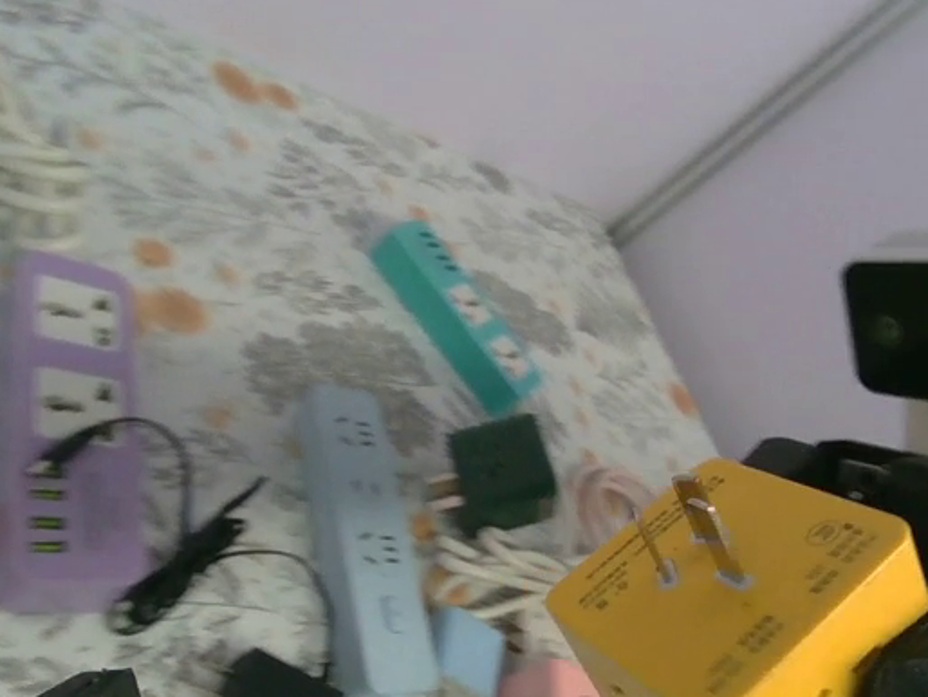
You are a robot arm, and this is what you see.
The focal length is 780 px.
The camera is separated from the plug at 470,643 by 41.9 cm.
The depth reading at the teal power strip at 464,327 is 56.9 cm.
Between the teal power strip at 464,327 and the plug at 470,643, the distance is 24.1 cm.
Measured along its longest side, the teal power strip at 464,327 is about 15.6 cm.
